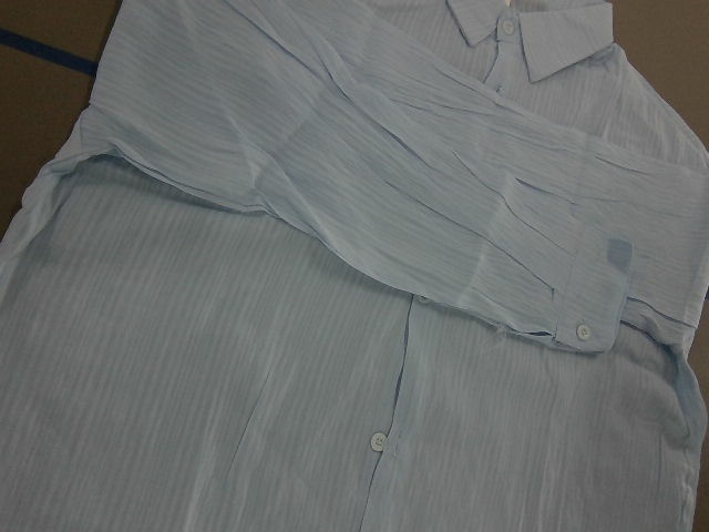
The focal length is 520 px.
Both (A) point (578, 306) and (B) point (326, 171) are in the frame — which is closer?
(B) point (326, 171)

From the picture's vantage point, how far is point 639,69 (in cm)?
50.7

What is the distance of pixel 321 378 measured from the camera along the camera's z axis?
1.153 ft

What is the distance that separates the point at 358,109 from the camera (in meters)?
0.39

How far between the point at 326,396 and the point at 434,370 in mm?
84

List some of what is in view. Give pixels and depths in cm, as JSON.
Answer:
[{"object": "shirt", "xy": [277, 333], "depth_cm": 34.6}]

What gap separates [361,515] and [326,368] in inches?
3.96

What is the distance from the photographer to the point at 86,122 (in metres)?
0.32

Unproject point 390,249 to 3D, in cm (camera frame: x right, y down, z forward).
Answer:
(2.6, -1.4, 38.1)

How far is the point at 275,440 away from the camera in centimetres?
33.5

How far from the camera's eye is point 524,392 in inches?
15.80

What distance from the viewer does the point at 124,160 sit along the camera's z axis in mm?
329

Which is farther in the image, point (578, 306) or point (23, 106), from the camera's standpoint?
point (578, 306)

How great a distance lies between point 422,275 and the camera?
0.39 m

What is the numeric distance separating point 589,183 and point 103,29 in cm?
40.1

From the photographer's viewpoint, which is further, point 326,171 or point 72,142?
point 326,171

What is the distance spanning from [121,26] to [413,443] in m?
0.34

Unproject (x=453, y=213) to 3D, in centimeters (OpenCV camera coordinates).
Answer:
(7.7, -4.4, 40.3)
